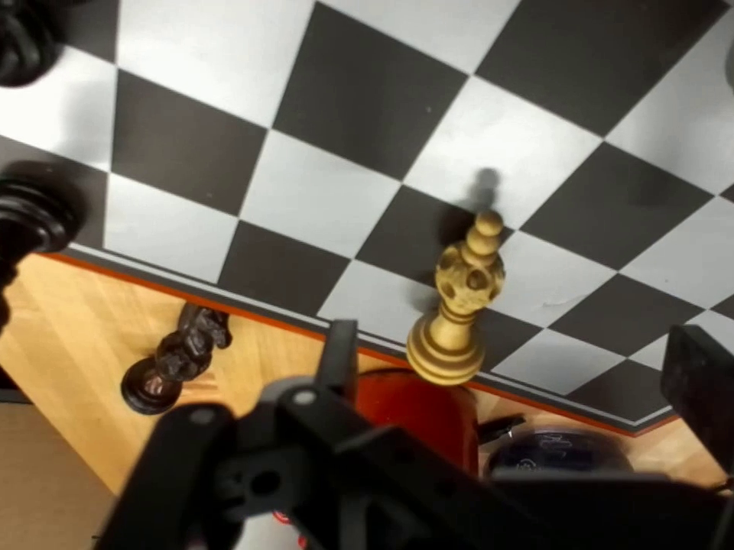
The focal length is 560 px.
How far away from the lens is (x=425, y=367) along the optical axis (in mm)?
192

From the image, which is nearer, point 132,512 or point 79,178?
point 132,512

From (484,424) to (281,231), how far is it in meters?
0.198

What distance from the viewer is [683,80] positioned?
12.5 cm

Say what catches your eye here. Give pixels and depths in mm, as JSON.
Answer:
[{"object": "wooden table", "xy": [73, 356], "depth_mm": 326}, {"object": "chessboard", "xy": [183, 125], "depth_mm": 156}]

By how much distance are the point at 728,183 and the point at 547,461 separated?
0.681ft

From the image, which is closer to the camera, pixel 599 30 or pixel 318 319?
pixel 599 30

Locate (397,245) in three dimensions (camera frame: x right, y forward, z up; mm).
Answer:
(10, 182, 10)

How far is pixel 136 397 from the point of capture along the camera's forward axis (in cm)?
29.3

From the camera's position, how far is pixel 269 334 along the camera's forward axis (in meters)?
0.277

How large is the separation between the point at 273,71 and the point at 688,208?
0.390 feet

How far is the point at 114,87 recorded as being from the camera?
150 millimetres

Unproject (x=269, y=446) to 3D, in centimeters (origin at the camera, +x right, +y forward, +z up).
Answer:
(-1.9, 11.1, -3.4)

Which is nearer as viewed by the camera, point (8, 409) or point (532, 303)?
point (532, 303)

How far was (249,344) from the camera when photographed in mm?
287

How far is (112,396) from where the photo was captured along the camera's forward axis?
36.5cm

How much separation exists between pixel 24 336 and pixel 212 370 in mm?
100

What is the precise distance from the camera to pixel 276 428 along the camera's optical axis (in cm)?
11.1
